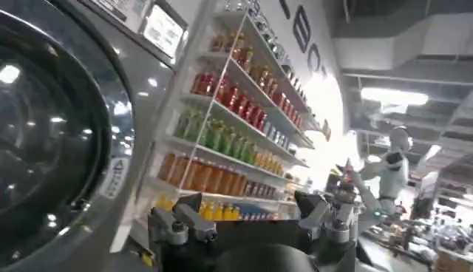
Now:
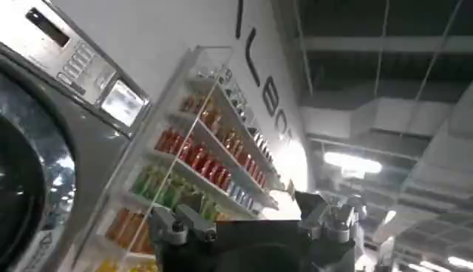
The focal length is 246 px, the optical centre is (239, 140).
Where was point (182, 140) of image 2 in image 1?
[217, 81]
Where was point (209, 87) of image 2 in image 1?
[239, 21]
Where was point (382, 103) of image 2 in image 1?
[434, 23]
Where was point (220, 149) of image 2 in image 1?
[255, 89]
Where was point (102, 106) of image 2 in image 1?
[144, 34]
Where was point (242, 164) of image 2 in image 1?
[277, 104]
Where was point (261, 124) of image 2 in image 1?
[293, 61]
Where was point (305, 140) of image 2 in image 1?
[340, 76]
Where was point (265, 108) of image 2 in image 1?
[296, 43]
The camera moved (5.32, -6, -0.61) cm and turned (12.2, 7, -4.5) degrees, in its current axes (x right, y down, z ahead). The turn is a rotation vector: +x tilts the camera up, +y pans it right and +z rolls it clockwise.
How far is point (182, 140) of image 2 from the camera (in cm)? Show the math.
Match in image 1: (217, 81)
Lens distortion: small
Corrected for the turn = (217, 81) rotated by (-12.2, -7, 4.5) degrees = (190, 131)
Parallax in y = 131 − 140 = -9 px, too small to triangulate
Depth ≈ 175.0 cm
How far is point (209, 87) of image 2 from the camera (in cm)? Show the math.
Match in image 1: (239, 21)
Lens distortion: small
Corrected for the turn = (239, 21) rotated by (-12.2, -7, 4.5) degrees = (217, 79)
Parallax in x = 217 − 209 = 8 px, too small to triangulate
Depth ≈ 180.7 cm
